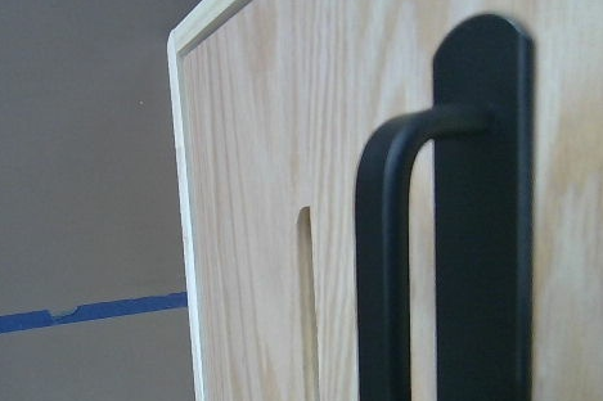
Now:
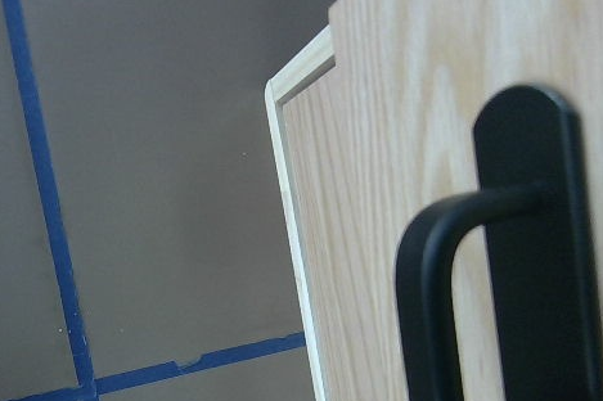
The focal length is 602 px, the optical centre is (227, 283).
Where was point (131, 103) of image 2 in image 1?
[23, 31]
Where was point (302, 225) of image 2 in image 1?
[193, 182]
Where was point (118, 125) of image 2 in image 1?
[6, 52]
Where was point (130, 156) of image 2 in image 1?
[17, 87]
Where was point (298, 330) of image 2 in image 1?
[181, 290]
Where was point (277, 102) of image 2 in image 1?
[178, 52]
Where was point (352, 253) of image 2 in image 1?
[236, 212]
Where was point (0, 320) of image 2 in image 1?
out of view
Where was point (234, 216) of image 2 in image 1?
[124, 166]
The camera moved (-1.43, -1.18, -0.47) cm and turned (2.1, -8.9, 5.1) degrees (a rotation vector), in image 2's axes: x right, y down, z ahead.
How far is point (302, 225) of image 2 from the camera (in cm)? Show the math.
Same point in image 1: (193, 182)
Lens distortion: small
Without the rotation = (193, 182) rotated by (-2.1, 8.9, -5.1) degrees = (279, 204)
Shift in x = 279 − 302 = -23 px
Pixels from centre = 279 − 227 = 52 px
Depth = (focal length × move right − pixels from centre × move ahead) ÷ shift = (602 × (-1.43) − 52 × (-0.47)) ÷ (-23) = (-860.86 − (-24.44)) ÷ (-23) = -836.42 ÷ (-23) = 36.4 cm
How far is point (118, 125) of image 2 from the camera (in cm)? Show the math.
Same point in image 1: (6, 52)
Lens distortion: small
Without the rotation = (6, 52) rotated by (-2.1, 8.9, -5.1) degrees = (92, 102)
Shift in x = 92 − 118 = -26 px
Pixels from centre = 92 − 227 = -135 px
Depth = (focal length × move right − pixels from centre × move ahead) ÷ shift = (602 × (-1.43) − (-135) × (-0.47)) ÷ (-26) = (-860.86 − 63.45) ÷ (-26) = -924.31 ÷ (-26) = 35.6 cm
